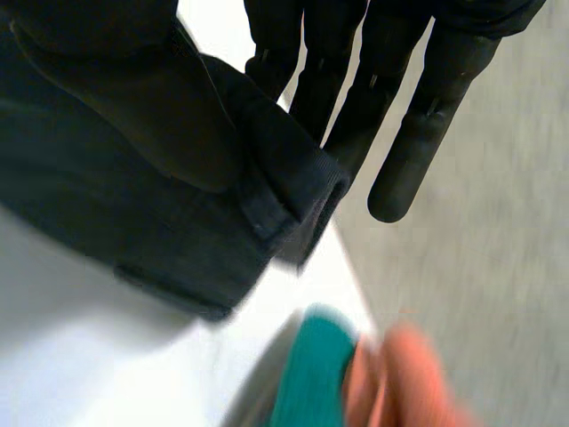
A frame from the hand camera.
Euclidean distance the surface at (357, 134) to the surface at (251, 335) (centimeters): 23.7
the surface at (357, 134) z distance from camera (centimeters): 13.6
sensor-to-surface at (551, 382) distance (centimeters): 52.7
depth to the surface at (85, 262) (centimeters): 20.9
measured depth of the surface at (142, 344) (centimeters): 22.2
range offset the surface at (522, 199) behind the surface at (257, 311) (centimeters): 17.2
